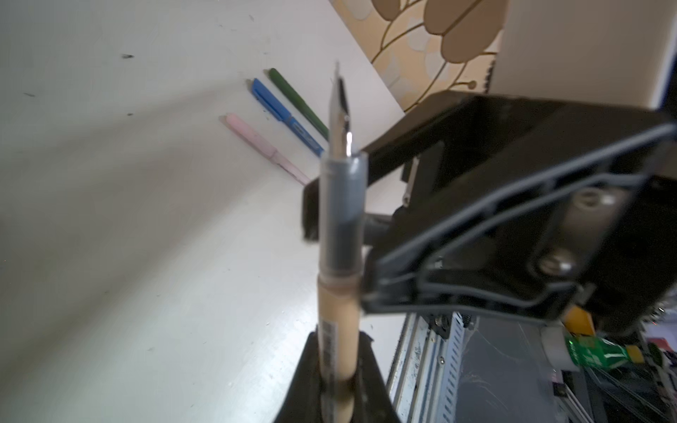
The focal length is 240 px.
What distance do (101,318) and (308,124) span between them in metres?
0.284

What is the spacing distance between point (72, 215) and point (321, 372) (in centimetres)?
20.8

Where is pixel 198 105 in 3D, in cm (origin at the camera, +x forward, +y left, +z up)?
(24.6, 14.6, 10.3)

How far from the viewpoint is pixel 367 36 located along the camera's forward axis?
0.558 meters

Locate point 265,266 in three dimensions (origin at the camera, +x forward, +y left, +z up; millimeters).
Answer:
(238, 74, -53)

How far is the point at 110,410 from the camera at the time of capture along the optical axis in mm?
148

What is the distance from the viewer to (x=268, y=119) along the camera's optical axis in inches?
11.71

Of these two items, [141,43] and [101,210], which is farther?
[141,43]

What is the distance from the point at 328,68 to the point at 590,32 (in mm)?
395

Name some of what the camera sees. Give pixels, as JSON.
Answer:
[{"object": "tan pen", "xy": [337, 318]}]

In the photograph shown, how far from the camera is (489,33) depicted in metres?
0.460

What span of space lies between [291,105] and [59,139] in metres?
0.227

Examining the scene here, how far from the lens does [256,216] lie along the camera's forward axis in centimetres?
24.8

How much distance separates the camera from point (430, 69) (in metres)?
0.538

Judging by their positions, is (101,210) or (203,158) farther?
(203,158)

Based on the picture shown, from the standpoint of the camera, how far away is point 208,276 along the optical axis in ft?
0.669

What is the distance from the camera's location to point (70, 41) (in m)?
0.196

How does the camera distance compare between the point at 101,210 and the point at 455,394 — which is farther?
the point at 455,394
